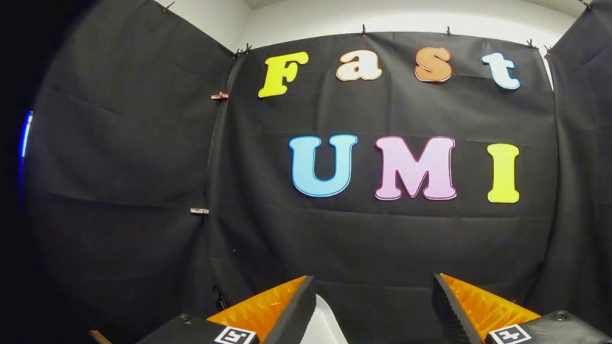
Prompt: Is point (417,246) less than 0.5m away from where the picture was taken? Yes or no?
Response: No

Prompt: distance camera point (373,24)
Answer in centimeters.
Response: Around 139.6cm

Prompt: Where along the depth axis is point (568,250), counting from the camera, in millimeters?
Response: Around 498mm

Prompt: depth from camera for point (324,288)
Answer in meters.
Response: Around 0.999m

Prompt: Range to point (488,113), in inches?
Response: Around 36.7in

